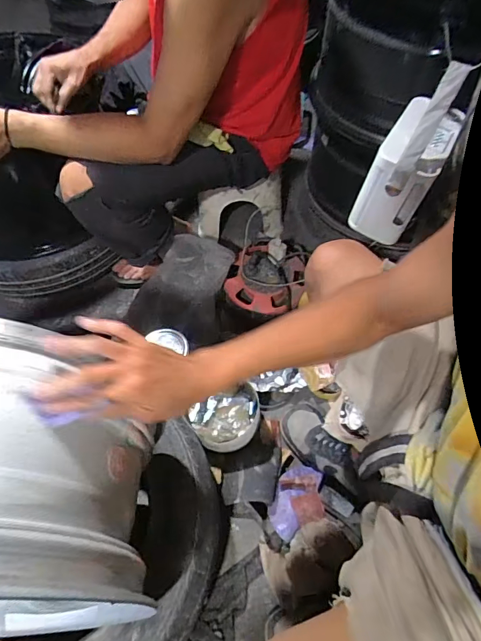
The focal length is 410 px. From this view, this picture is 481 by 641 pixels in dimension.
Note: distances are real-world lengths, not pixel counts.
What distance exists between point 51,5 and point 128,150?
2.970 feet

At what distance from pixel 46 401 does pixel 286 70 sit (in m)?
0.674

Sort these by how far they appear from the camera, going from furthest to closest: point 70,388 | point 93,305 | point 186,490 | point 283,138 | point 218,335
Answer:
point 93,305 > point 218,335 > point 283,138 > point 186,490 > point 70,388

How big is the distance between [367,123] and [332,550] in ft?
2.713

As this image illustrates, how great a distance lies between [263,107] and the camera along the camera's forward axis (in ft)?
2.555

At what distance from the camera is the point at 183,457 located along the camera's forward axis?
2.227 ft

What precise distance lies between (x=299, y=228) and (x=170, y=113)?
578mm

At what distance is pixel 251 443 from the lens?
32.88 inches

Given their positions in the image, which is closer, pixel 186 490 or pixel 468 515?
pixel 468 515

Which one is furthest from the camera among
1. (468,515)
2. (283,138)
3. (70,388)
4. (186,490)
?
(283,138)

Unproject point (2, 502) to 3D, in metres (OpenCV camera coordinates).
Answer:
(-0.211, 0.162, 0.364)

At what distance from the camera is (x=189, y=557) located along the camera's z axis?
599 mm

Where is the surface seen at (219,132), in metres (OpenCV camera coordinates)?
(-0.040, -0.358, 0.781)

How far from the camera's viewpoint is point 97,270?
3.419 feet

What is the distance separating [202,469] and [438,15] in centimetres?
86.3

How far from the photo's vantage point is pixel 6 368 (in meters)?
0.412

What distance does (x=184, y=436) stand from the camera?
2.304 ft

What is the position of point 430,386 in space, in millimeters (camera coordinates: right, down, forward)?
(249, 86, 536)

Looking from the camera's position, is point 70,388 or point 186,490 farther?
point 186,490

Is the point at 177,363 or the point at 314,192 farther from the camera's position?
the point at 314,192

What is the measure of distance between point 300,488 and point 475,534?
48.9cm

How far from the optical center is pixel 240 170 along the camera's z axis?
2.904ft

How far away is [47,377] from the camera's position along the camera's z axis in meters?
0.425
